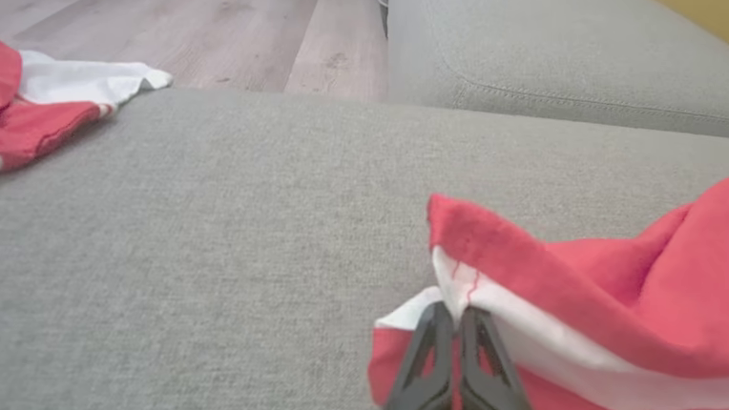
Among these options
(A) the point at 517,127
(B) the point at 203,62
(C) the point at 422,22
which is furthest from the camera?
(B) the point at 203,62

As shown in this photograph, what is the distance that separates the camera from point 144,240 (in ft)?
0.633

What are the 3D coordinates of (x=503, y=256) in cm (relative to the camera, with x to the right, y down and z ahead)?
(3.1, 1.1, 10.2)

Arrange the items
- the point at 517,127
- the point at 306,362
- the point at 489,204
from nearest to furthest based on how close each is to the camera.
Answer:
1. the point at 306,362
2. the point at 489,204
3. the point at 517,127

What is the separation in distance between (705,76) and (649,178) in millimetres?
411

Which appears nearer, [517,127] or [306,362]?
[306,362]

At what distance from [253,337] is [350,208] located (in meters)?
0.078

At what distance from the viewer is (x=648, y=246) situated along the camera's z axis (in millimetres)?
154

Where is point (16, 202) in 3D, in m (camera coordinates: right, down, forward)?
(-0.139, 0.000, 0.215)

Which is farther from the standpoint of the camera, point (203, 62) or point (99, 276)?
point (203, 62)

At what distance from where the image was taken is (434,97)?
1.811 ft

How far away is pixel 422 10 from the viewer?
751mm

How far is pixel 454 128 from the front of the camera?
306mm

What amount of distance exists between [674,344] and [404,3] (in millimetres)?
927

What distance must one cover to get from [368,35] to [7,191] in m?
1.607

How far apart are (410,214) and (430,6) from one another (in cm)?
62.0

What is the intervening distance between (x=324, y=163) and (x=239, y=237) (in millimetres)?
69

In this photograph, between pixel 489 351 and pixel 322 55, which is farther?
pixel 322 55

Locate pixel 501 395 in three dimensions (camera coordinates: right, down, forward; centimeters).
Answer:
(2.2, 3.1, 7.0)

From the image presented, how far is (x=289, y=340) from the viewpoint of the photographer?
152mm

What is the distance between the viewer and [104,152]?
0.831 feet

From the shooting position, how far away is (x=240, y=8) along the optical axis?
1.844m

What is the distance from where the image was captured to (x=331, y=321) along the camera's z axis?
0.159 metres
